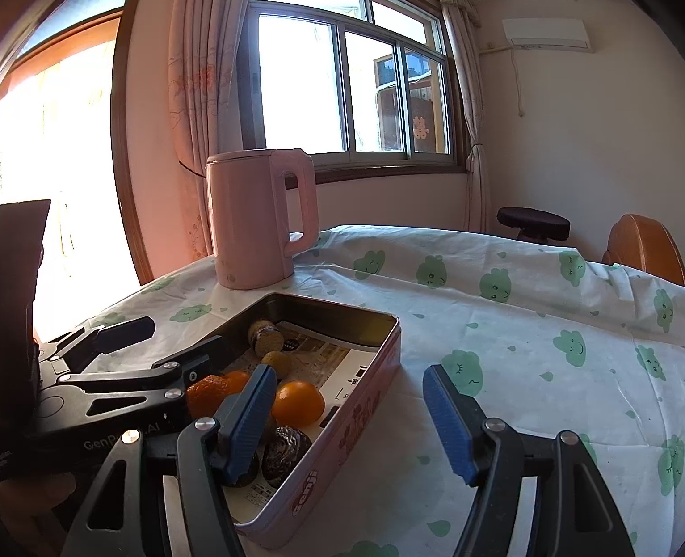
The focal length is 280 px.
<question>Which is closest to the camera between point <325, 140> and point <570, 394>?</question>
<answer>Point <570, 394></answer>
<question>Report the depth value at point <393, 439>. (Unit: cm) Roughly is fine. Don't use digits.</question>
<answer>Sixteen centimetres</answer>
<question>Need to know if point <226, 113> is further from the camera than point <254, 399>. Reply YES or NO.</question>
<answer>YES</answer>
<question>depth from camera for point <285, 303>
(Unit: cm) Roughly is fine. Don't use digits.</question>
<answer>Twenty-nine centimetres</answer>
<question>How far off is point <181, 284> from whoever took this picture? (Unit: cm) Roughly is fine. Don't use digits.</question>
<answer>Forty-one centimetres</answer>
